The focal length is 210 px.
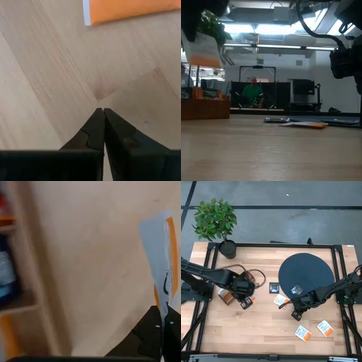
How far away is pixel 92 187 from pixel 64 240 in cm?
6.6

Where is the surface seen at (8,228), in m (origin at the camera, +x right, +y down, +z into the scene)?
(-0.070, -0.038, 0.201)

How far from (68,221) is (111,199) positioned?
5.4 centimetres

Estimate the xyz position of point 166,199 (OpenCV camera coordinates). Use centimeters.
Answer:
(8.8, -8.5, 22.8)

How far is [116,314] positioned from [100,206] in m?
0.13

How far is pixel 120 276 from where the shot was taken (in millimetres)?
249

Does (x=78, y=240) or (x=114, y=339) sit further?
(x=114, y=339)

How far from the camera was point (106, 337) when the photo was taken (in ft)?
0.87

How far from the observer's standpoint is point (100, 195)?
232 mm

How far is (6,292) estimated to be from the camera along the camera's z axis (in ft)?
0.76

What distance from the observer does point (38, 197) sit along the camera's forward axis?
9.31 inches

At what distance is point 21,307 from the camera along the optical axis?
0.21 metres

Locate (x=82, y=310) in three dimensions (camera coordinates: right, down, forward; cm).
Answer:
(-0.9, 4.8, 26.0)

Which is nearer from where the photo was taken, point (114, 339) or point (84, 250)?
point (84, 250)

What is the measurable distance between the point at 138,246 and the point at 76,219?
7.7 centimetres

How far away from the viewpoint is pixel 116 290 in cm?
25.3

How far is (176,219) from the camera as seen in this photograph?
0.761ft

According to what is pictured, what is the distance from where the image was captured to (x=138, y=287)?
251 millimetres

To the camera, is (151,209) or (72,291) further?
(72,291)

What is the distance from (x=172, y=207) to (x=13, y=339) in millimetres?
230

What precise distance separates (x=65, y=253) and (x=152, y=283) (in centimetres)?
11.1
